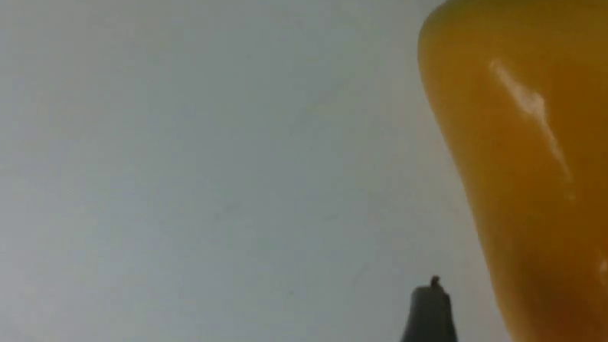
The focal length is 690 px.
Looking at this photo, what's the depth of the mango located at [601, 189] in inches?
That's 5.2 in.

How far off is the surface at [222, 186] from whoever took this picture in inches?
The depth is 7.5 in.

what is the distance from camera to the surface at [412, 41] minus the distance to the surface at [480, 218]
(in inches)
The surface at [412, 41] is 1.0 in farther back.

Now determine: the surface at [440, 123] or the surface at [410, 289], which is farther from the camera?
The surface at [410, 289] is the farther one.

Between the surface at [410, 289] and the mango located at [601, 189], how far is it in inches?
That's roughly 2.9 in.

